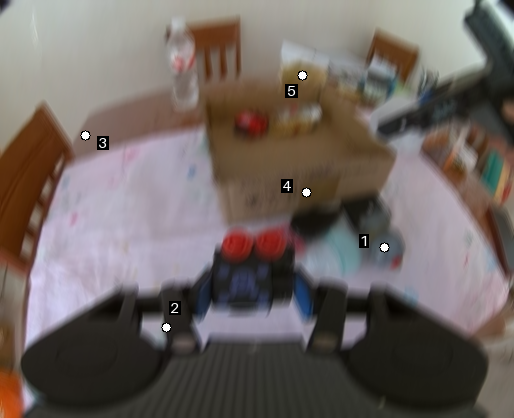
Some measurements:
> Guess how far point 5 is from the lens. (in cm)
54.3 centimetres
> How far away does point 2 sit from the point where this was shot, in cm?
6.7 centimetres
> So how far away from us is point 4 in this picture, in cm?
29.0 centimetres
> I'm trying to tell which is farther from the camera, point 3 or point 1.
point 3
